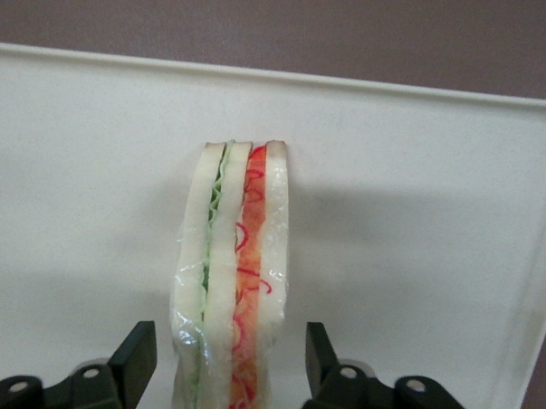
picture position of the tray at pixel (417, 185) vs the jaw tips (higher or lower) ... higher
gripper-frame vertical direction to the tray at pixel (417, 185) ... up
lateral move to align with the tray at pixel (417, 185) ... 11 centimeters right
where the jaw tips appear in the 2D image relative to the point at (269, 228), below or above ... below
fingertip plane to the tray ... 5 centimeters
